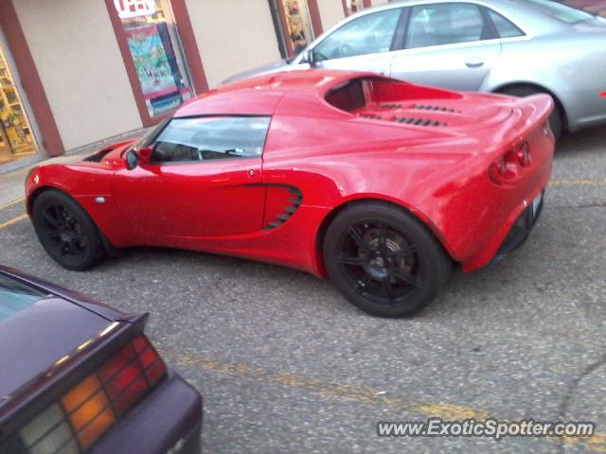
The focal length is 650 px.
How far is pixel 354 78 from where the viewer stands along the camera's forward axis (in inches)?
177

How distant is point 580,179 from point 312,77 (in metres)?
2.58

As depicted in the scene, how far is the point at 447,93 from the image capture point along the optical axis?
4.59 metres

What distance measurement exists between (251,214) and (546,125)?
1.94 metres

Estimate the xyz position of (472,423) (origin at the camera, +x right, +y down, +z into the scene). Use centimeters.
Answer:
(72, 84, 278)

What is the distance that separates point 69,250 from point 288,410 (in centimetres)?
272

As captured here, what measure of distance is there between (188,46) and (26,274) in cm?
1019

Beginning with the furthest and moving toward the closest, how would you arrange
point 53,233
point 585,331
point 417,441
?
point 53,233, point 585,331, point 417,441

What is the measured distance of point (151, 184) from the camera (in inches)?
172

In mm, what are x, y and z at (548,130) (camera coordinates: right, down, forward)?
(1556, -614, 4117)

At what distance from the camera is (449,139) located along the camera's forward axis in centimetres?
356

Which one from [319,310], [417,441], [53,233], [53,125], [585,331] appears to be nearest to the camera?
[417,441]

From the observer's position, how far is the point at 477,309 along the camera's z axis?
146 inches

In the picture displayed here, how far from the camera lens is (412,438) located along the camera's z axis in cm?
277

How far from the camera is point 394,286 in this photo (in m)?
3.67

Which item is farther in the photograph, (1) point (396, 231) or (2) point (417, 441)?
(1) point (396, 231)

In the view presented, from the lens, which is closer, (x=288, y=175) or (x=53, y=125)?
(x=288, y=175)

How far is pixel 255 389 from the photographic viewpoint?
3271 mm

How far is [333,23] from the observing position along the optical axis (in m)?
17.2

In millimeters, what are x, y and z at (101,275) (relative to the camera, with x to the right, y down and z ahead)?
(-1528, 370, 4938)

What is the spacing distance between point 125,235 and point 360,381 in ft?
7.57

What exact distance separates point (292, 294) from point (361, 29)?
3634mm

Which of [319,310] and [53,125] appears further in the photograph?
[53,125]
